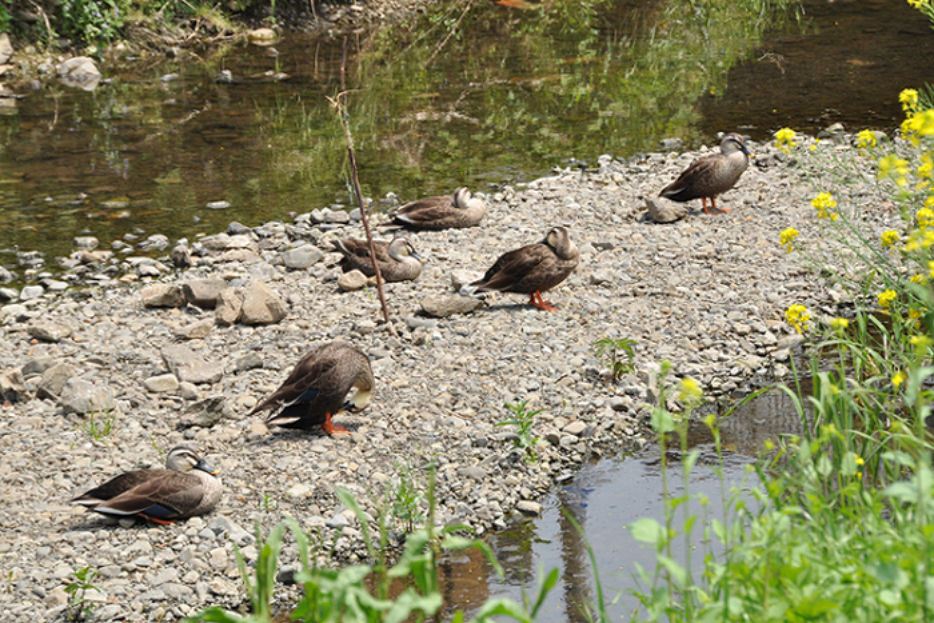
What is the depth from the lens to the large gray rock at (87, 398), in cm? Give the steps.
Edge pixels: (60, 396), (113, 397)
Physical span across the line of sight ≈ 36.4 cm
Span in the image = √((113 - 60)² + (397 - 396)²) = 53 px
Focal length ≈ 1850 px
Depth = focal length × physical span / span in the image = 1850 × 36.4 / 53 = 1270.6 cm
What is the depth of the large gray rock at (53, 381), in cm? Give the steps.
Edge pixels: (67, 363), (41, 398)
Physical span across the line of sight ≈ 30.8 cm
Span in the image = √((67 - 41)² + (398 - 363)²) = 44 px
Depth = focal length × physical span / span in the image = 1850 × 30.8 / 44 = 1295.0 cm
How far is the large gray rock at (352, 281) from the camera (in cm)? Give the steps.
Edge pixels: (336, 280), (367, 280)
Physical span across the line of sight ≈ 27.9 cm
Span in the image = 367 - 336 = 31 px
Depth = focal length × physical span / span in the image = 1850 × 27.9 / 31 = 1665.0 cm
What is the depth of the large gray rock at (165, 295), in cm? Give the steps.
Edge pixels: (140, 295), (184, 295)
Physical span across the line of sight ≈ 38.8 cm
Span in the image = 184 - 140 = 44 px
Depth = focal length × physical span / span in the image = 1850 × 38.8 / 44 = 1631.4 cm
